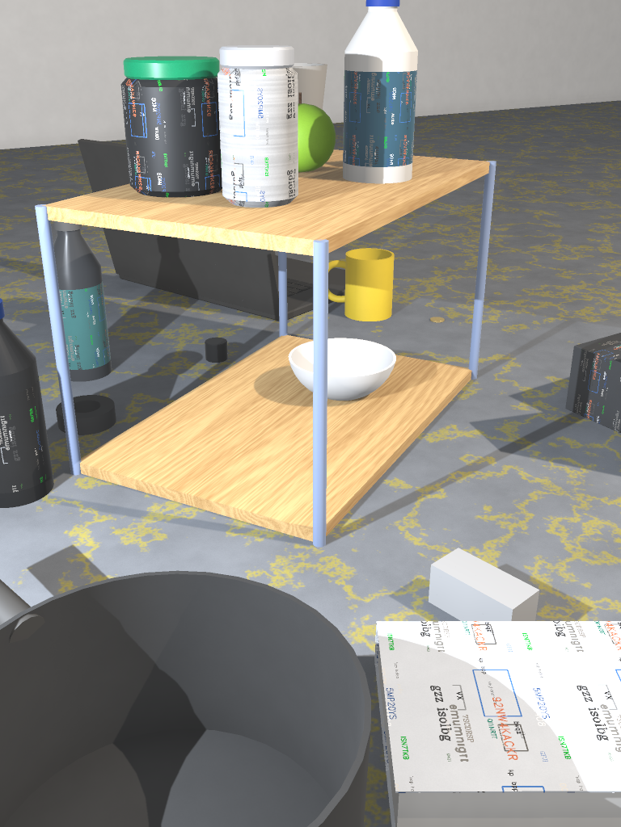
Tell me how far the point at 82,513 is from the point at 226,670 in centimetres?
30.0

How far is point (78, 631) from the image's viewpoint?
46.8 cm

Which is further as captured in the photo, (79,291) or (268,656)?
(79,291)

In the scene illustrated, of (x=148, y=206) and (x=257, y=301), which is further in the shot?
(x=257, y=301)

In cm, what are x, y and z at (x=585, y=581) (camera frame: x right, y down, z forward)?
(21.1, 12.9, 65.8)

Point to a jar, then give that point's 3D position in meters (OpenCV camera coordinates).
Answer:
[259, 125], at (-0.040, -0.225, 0.668)

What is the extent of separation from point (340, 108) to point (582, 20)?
1.41 metres

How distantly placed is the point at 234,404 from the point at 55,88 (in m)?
2.24

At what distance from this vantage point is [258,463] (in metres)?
0.81

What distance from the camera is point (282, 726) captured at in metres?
0.49

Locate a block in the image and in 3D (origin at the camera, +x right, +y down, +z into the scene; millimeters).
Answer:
(479,590), at (117, 123, 593)

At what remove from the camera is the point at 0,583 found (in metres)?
0.46

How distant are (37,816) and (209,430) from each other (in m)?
0.46

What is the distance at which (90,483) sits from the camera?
2.610 ft

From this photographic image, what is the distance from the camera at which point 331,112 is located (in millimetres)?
3382

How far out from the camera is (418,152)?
2.69 m

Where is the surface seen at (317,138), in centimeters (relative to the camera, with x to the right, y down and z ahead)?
(0.7, -26.3, 81.8)

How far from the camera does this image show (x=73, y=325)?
98.5cm

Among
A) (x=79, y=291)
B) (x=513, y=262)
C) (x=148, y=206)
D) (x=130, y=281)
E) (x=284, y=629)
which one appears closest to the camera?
(x=284, y=629)
